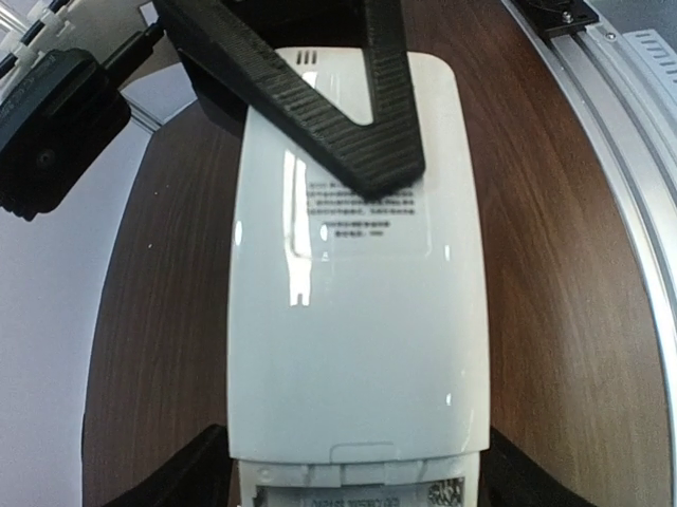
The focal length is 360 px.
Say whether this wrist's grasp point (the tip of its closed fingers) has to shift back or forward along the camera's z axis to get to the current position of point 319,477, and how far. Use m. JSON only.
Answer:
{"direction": "back", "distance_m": 0.031}

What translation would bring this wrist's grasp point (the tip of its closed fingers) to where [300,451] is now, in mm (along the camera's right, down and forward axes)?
(-10, -16, -31)

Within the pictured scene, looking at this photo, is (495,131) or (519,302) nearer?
(519,302)

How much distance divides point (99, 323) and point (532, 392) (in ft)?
1.998

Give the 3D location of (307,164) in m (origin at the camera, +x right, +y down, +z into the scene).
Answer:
(-0.009, -0.021, 0.074)

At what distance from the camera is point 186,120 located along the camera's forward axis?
586mm

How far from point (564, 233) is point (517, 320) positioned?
0.065 meters

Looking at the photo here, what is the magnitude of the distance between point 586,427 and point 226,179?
43.8 cm

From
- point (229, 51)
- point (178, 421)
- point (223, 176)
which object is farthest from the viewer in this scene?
point (223, 176)

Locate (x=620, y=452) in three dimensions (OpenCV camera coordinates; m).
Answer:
(0.152, 0.105, 0.139)

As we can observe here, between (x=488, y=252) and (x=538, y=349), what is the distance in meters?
0.072

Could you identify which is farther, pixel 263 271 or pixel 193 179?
pixel 193 179

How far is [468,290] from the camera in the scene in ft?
0.233

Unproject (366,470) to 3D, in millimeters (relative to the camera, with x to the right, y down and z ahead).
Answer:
(4, 42, 63)

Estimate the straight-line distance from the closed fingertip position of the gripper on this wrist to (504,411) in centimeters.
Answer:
13.4

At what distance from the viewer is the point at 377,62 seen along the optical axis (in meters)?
0.072

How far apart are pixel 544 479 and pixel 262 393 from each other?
2.52 inches

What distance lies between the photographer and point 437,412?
65 millimetres

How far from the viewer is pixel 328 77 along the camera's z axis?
7.5cm

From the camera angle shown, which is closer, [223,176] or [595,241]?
[595,241]

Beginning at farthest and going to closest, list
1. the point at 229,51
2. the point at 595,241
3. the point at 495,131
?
the point at 495,131 → the point at 595,241 → the point at 229,51

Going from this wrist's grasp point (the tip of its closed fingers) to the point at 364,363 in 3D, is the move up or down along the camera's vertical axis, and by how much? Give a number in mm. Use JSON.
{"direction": "up", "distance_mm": 34}

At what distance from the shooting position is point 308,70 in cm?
7.5

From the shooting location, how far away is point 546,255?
0.670 feet

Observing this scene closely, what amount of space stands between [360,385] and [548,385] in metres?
0.166

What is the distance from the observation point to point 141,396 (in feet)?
1.191

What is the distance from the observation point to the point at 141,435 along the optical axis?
340 mm
